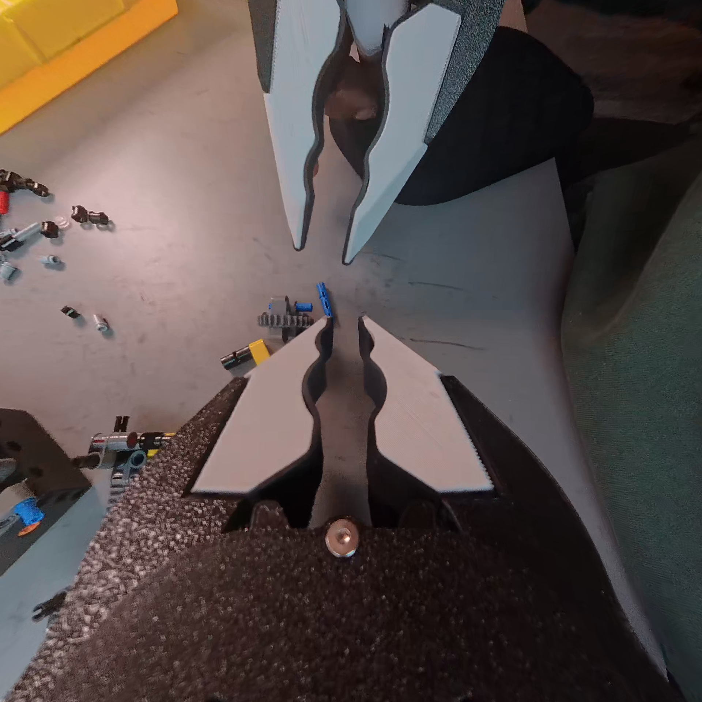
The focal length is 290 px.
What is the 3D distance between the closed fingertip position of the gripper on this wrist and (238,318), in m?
0.068

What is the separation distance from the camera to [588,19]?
1.458 meters

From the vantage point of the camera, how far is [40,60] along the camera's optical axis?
193 millimetres

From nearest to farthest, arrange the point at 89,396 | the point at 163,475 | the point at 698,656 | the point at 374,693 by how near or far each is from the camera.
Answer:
the point at 374,693, the point at 163,475, the point at 698,656, the point at 89,396

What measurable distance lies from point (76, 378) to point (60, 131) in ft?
0.633

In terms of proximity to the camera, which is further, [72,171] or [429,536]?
[72,171]

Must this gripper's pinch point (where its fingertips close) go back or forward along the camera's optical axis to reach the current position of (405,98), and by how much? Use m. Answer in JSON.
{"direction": "back", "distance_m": 0.031}

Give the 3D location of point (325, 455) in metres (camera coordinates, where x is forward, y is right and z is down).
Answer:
(0.149, -0.013, 0.053)

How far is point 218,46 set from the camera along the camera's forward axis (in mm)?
247

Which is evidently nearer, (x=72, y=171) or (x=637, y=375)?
(x=637, y=375)

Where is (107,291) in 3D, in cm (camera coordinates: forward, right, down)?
(17.5, -14.5, -3.5)

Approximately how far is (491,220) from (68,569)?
0.965 feet

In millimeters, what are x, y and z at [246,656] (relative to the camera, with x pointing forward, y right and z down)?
(40, -14, 41)

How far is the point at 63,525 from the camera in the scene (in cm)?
13.7

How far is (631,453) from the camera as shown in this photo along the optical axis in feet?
0.418

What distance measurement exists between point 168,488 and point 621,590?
19.1 centimetres

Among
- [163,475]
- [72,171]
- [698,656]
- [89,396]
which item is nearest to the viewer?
[163,475]

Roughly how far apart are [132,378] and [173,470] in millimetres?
121

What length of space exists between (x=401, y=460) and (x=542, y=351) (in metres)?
0.140

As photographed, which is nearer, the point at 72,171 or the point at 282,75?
the point at 282,75

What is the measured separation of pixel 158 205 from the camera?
0.195m

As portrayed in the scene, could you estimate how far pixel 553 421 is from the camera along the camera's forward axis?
0.510 ft

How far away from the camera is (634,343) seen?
12.8cm

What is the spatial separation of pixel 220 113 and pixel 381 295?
19.3 cm

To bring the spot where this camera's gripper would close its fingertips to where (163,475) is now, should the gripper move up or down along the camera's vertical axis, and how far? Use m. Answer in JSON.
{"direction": "down", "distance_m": 0.042}

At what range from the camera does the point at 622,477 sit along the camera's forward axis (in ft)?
0.429

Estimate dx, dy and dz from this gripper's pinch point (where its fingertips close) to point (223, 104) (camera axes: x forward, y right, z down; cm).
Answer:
(7.3, -9.8, -17.5)
